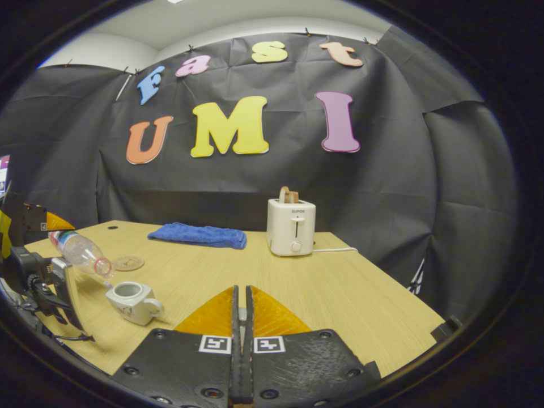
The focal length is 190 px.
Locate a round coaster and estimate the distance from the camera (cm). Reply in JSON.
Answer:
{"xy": [128, 263], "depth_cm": 33.0}

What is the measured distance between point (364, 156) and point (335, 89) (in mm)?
359

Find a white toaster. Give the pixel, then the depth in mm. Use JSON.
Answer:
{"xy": [291, 226], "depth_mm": 491}

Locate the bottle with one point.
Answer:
(79, 249)

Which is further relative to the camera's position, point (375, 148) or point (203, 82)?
point (203, 82)

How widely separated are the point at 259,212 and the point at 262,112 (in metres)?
0.491

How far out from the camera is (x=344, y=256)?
493mm

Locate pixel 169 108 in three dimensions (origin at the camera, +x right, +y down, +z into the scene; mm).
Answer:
(-543, -618, 747)

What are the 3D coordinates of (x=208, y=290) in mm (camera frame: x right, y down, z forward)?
(-118, 192, 295)

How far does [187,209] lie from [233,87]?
0.719 meters

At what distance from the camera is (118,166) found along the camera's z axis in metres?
0.736

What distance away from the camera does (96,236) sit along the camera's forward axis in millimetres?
455

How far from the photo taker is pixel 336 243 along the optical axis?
0.623m

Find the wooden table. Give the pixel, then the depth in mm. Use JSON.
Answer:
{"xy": [334, 283], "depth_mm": 341}

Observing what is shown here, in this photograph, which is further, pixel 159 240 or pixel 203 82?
pixel 203 82

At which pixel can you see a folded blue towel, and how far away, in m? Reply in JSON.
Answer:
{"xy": [199, 234], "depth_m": 0.609}

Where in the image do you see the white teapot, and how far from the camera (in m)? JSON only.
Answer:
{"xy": [130, 300], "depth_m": 0.144}

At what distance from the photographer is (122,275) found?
0.892 ft

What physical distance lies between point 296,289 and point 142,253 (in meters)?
0.447

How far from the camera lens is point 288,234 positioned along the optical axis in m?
0.493

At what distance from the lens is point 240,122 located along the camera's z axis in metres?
0.703

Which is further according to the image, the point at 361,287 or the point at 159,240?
the point at 159,240

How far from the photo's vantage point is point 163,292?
25.6 centimetres
